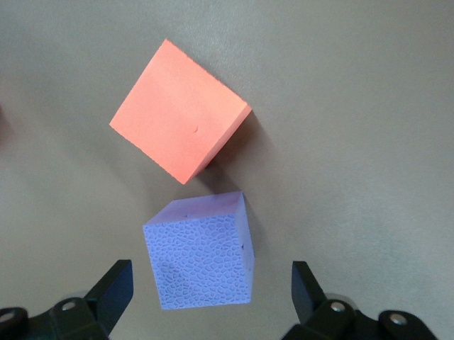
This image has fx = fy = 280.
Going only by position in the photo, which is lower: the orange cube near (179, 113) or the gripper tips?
the gripper tips

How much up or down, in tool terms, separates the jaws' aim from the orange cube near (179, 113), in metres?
0.097 m up

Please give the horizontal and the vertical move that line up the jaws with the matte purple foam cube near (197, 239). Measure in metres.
0.009 m to the left, then 0.020 m up

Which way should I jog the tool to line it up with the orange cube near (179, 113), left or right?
left

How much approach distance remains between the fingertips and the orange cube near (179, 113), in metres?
0.006 m

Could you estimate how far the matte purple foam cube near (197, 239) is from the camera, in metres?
0.172 m

